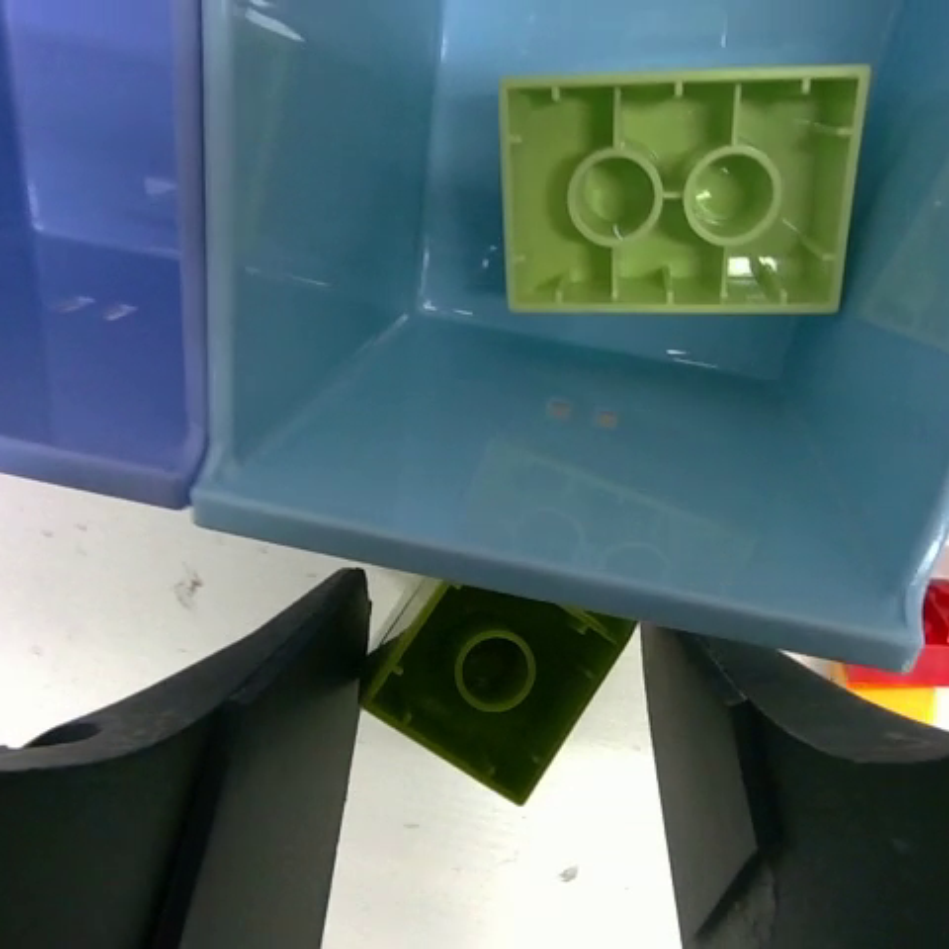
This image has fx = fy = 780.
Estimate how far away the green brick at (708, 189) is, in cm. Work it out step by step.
Physical size ≈ 4.7 cm
Edge pixels: (503, 189), (853, 189)
Size in the image = 853 - 503 = 350 px
Distance from the camera = focal length * physical size / size in the image = 780 * 4.7 / 350 = 10.5 cm
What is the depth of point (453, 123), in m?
0.126
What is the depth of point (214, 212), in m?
0.070
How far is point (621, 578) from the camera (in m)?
0.076
